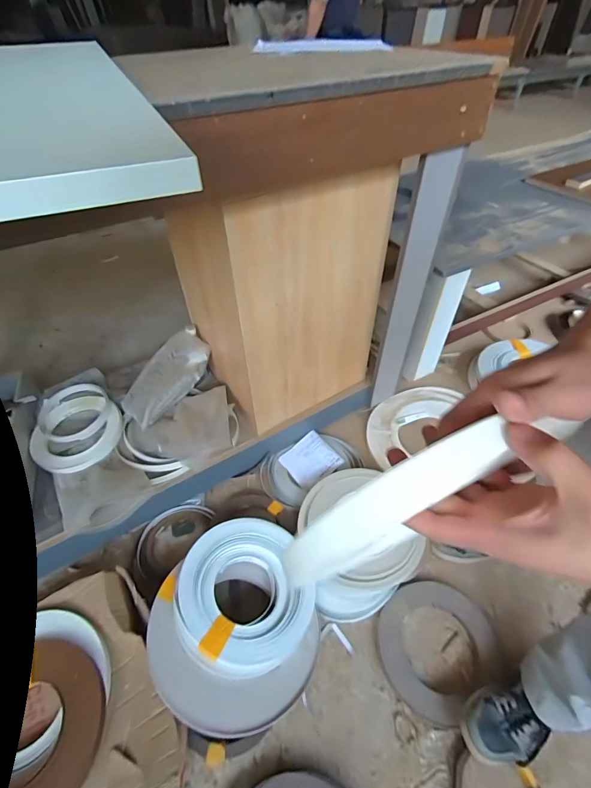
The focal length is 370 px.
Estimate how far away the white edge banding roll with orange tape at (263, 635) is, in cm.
79.8
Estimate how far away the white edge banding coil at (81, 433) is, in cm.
100.4
